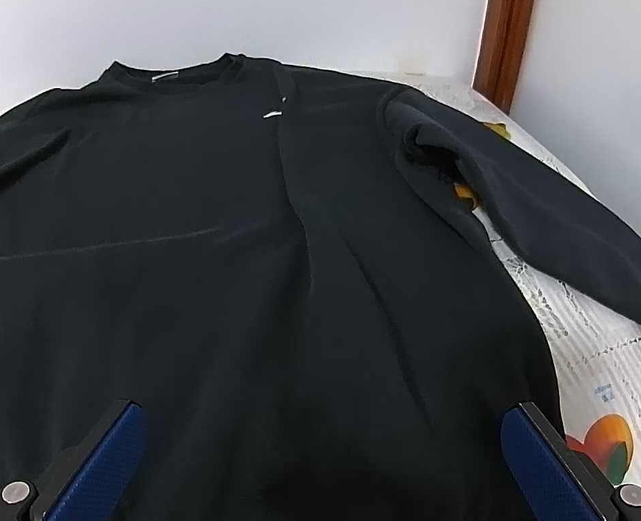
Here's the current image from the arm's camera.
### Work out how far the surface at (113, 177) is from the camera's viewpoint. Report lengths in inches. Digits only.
14.1

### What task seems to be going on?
Handling or folding a garment

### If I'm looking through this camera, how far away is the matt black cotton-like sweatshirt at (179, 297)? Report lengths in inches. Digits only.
9.8

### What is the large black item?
It is a long-sleeved top, like a sweatshirt.

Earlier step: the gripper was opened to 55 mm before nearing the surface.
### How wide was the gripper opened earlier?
55 mm

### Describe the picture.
A black long-sleeved top lies spread over a white patterned cover, with two blue-padded gripper fingers at the bottom and white walls behind.

